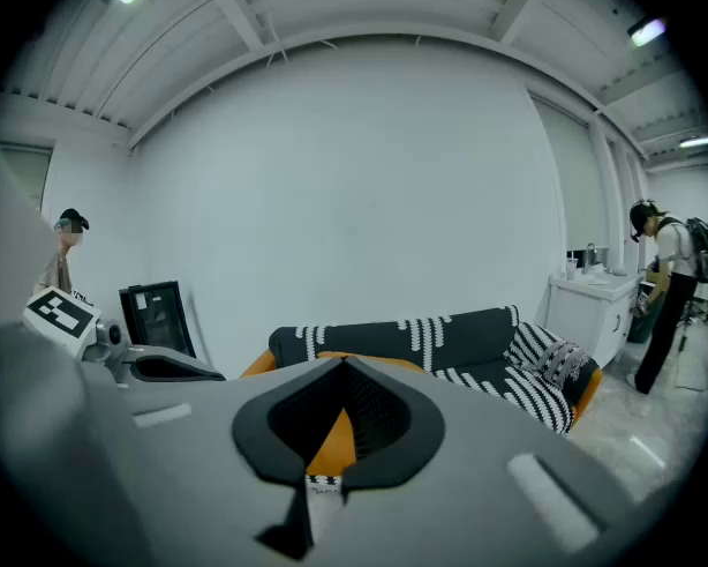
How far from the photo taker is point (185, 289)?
1023 millimetres

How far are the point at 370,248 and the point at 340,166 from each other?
482mm

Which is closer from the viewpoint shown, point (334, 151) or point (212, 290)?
point (334, 151)

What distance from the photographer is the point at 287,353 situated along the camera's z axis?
2.997 ft

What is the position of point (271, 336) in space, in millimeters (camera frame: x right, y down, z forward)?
(-478, 311, 937)

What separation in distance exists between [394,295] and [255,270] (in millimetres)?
821

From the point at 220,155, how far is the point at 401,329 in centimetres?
164.0

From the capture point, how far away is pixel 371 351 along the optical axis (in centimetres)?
88.0

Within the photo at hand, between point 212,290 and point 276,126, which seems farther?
point 212,290

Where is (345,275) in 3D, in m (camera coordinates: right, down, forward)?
(-0.046, -0.043, 0.926)

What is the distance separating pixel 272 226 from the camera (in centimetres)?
91.6

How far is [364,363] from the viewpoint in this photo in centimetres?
9.8

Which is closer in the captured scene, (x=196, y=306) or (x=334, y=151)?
(x=334, y=151)

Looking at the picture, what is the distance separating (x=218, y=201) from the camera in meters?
0.92

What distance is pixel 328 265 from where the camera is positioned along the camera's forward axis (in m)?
0.92

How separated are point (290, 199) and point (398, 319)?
0.90m

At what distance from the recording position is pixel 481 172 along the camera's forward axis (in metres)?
0.78

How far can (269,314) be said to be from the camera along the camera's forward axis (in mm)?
989

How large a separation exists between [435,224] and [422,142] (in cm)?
47.9

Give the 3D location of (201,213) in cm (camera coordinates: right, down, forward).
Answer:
(-107.2, -49.4, 93.4)

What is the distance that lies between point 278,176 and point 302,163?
0.527 ft
